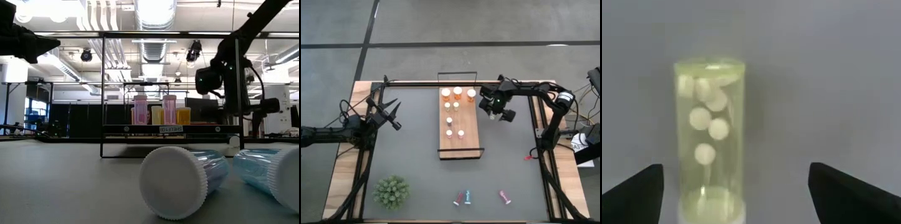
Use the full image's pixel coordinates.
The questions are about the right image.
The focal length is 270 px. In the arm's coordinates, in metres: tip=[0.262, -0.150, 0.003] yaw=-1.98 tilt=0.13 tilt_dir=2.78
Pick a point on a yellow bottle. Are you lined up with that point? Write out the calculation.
Yellow bottle: pixel (711, 146)
Spot straight below the gripper: (744, 179)
Gap right in the image ≈ -0.012 m
Gap up in the image ≈ 0.015 m
Image right, in the arm's axes = (cos(yaw), sin(yaw)) = (cos(-1.98), sin(-1.98)) = (-0.398, -0.917)
Image up, in the arm's axes = (-sin(yaw), cos(yaw)) = (0.917, -0.398)
Move = gap right × image right + gap up × image up = -0.012 × (-0.398, -0.917) + 0.015 × (0.917, -0.398) = (0.019, 0.005) m
Goal = tip + move = (0.262, -0.150) + (0.019, 0.005) = (0.281, -0.145) m
Distance to move = √(0.019² + 0.005²) = 0.01965 m
Lined up (within 0.02 m)? 0.01965 < 0.02, so yes
